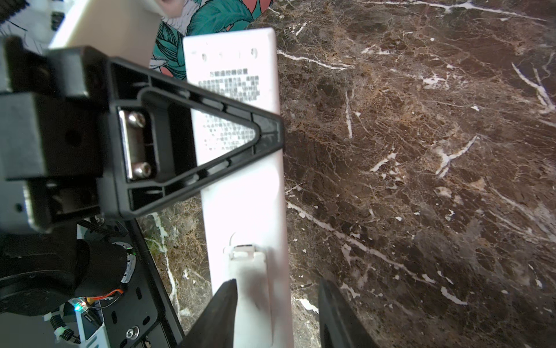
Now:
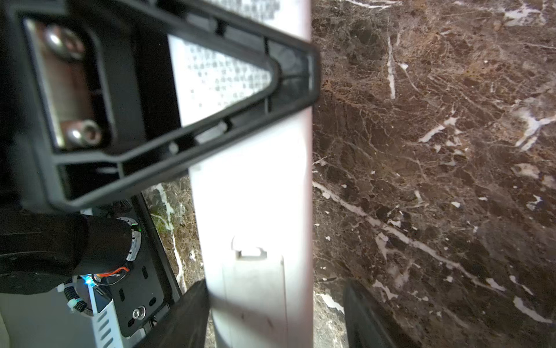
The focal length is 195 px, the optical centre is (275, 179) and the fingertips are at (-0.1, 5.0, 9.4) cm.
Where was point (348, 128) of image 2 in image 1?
[317, 160]
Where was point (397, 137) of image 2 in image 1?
[354, 168]
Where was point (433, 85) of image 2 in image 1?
[378, 129]
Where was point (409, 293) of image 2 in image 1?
[369, 291]
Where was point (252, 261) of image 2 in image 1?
[242, 261]
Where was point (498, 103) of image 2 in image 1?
[423, 143]
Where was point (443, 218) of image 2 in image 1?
[390, 229]
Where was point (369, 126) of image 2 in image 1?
[333, 159]
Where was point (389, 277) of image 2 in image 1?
[352, 280]
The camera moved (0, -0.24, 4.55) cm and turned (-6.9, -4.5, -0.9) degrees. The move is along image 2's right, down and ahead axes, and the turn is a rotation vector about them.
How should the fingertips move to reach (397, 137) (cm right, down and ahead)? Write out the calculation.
Match in image 1: (354, 168)
Lens distortion: small
Without the rotation = (354, 168) rotated by (6.9, 4.5, 0.9) degrees = (374, 145)
Shift in x = 374 - 397 = -23 px
Pixels from centre = 374 - 275 = 99 px
Depth = (focal length * move right - pixels from centre * move ahead) / shift = (195 * 0 - 99 * 4.55) / (-23) = (0 - 450.45) / (-23) = -450.45 / (-23) = 19.6 cm
Right of the camera: about 12.2 cm
Down from the camera: about -4.0 cm
Offset = (right, down, depth) - fingertips = (12.2, -4.0, 19.6) - (-0.1, 5.0, 9.4) = (12.3, -9.0, 10.2) cm
If I closed now, would that point be between the fingertips? no
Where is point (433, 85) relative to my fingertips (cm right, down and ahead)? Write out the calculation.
Match in image 1: (378, 129)
Lens distortion: small
Without the rotation = (378, 129) rotated by (6.9, 4.5, 0.9) degrees = (404, 102)
Shift in x = 404 - 433 = -29 px
Pixels from centre = 404 - 275 = 129 px
Depth = (focal length * move right - pixels from centre * move ahead) / shift = (195 * 0 - 129 * 4.55) / (-29) = (0 - 586.95) / (-29) = -586.95 / (-29) = 20.2 cm
Right of the camera: about 16.3 cm
Down from the camera: about -9.2 cm
Offset = (right, down, depth) - fingertips = (16.3, -9.2, 20.2) - (-0.1, 5.0, 9.4) = (16.4, -14.2, 10.8) cm
If I closed now, would that point be between the fingertips? no
